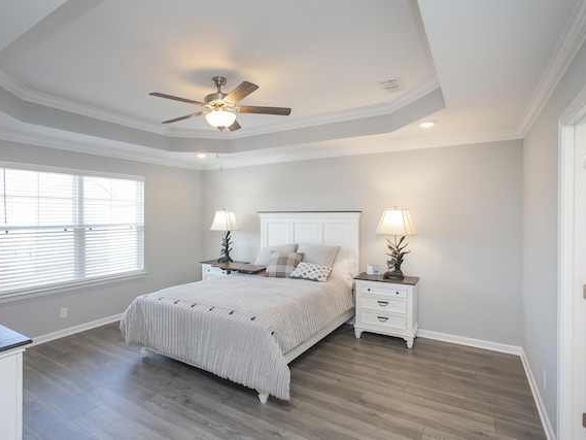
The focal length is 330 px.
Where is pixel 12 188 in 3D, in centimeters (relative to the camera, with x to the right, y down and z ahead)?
(-313, -36, 362)

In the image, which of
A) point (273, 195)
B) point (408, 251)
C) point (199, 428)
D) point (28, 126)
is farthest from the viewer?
point (273, 195)

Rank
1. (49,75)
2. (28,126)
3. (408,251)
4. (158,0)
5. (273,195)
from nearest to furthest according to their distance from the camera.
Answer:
(158,0) < (49,75) < (28,126) < (408,251) < (273,195)

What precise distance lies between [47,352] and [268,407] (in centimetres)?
263

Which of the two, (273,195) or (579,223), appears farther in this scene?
(273,195)

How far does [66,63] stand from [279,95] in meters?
1.79

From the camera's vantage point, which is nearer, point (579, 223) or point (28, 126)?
point (579, 223)

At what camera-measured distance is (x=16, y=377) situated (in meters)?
1.59

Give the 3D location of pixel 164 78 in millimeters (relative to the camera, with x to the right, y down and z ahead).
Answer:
(-1121, -1227, 2851)

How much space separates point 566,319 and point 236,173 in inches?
182

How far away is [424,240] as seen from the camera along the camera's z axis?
4.08 m

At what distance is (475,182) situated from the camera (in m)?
3.80

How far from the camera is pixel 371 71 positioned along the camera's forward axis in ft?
9.11

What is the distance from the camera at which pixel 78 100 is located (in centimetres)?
336

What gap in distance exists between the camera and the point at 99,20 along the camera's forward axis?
6.58 ft

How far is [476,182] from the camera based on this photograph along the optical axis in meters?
3.79

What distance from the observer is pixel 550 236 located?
2319 mm

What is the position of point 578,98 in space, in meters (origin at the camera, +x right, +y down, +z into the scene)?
(1.45, -0.62, 1.72)

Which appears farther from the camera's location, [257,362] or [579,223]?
[257,362]

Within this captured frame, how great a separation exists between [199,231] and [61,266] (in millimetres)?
2266

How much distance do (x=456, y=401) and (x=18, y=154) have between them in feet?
16.4

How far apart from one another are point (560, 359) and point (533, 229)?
1298mm

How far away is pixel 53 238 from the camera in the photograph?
13.0ft
